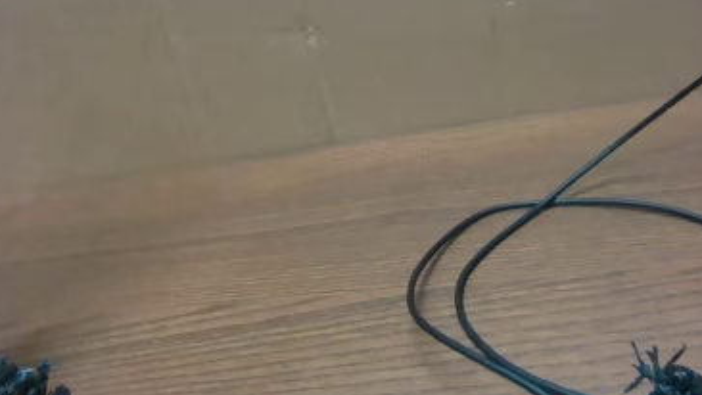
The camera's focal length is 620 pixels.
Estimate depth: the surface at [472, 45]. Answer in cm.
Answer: 58.1
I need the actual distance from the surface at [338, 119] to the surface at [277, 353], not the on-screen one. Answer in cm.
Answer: 30.9
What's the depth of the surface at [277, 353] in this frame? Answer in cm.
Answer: 39.0
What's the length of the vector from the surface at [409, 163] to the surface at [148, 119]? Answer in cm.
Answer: 29.9
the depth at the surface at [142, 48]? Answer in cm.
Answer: 63.7
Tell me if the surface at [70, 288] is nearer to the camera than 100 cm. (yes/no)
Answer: yes
